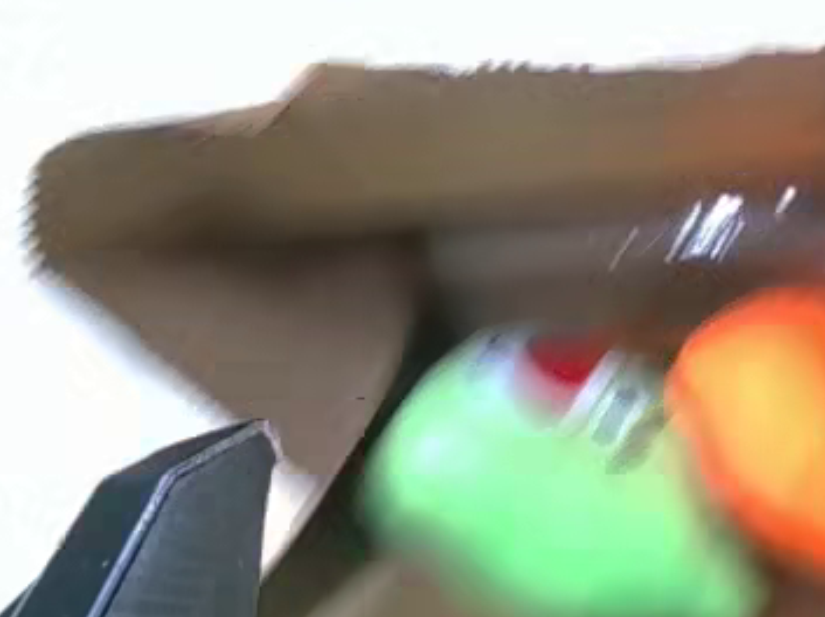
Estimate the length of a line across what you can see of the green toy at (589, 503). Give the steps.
Actual size ≈ 9.3 cm
Opposite edges: (409, 395), (760, 606)
Size in pixels = √((760 - 409)² + (606 - 395)²) = 410 px
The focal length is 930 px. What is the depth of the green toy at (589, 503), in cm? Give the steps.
Depth = focal length · actual size / size in pixels = 930 · 9.3 / 410 = 21.1 cm
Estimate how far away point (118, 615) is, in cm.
6.7
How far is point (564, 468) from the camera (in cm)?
20.3
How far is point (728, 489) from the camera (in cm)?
19.3
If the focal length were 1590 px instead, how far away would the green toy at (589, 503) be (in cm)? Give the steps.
Depth = focal length · actual size / size in pixels = 1590 · 9.3 / 410 = 36.1 cm
